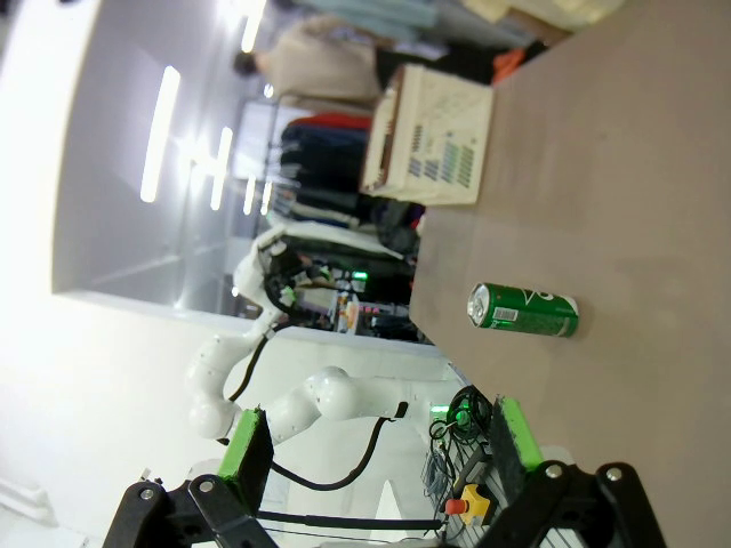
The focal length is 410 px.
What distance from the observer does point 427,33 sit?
5.958ft

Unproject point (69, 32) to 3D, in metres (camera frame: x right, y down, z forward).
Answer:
(-1.534, -1.276, 1.414)

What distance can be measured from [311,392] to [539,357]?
2.021 feet

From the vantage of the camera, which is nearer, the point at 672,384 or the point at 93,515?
the point at 672,384

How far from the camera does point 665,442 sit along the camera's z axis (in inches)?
11.14

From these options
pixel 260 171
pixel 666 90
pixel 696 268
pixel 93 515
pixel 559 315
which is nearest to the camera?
pixel 696 268

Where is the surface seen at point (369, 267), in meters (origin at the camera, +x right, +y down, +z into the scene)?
(-0.007, -0.076, 2.029)

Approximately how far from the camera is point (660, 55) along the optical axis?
1.060ft

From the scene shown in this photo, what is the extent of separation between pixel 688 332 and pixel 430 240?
34.04 inches

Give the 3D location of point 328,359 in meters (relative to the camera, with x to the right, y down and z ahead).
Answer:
(-0.193, 0.343, 1.854)

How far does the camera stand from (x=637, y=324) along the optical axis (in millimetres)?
353

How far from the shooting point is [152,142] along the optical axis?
2757 mm

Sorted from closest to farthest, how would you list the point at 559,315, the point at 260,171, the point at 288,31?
the point at 559,315, the point at 288,31, the point at 260,171

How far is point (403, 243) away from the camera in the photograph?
1953 mm

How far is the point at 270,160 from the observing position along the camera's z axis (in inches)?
164.77

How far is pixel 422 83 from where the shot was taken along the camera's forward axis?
75.9cm

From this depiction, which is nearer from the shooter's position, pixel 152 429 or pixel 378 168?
pixel 378 168

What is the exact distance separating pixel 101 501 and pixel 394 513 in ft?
5.91

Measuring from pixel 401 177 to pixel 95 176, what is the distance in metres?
2.35

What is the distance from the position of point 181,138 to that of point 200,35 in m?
0.94

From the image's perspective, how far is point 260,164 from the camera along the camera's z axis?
13.734 ft

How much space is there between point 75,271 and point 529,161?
8.297ft

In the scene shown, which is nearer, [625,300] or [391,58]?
[625,300]
